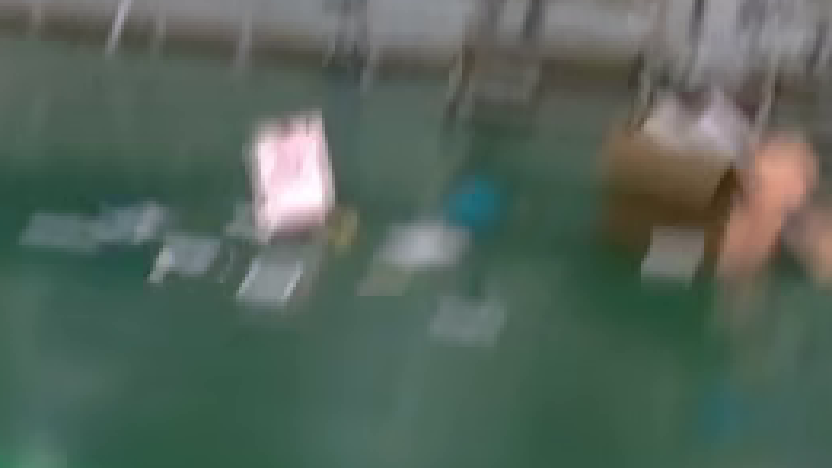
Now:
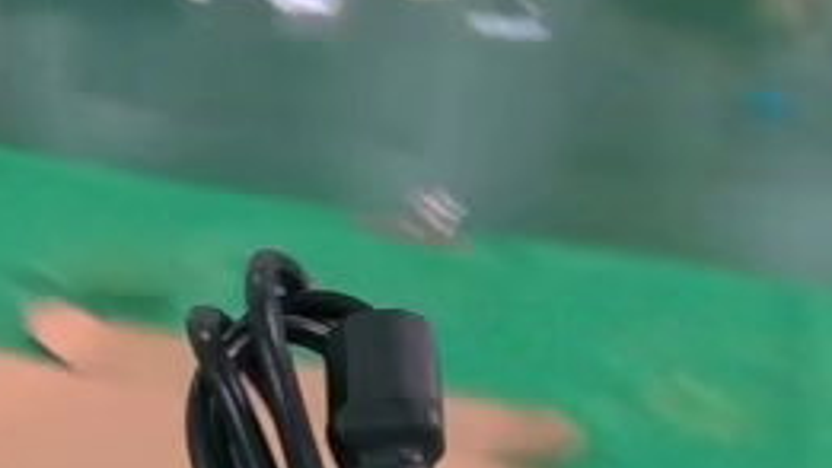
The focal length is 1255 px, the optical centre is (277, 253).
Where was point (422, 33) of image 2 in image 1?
[383, 322]
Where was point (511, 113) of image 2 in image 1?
[466, 409]
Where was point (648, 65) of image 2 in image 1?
[603, 370]
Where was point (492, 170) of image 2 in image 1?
[444, 466]
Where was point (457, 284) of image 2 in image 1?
out of view
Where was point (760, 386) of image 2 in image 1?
out of view
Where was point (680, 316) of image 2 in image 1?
out of view
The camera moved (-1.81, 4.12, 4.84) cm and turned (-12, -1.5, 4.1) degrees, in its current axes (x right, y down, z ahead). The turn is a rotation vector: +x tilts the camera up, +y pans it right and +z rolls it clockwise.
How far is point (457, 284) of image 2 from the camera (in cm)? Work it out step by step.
Match in image 1: out of view, so can't triangulate
Depth ~ 77.0 cm
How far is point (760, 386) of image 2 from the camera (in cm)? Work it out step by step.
Match in image 1: out of view, so can't triangulate
Depth ~ 66.9 cm
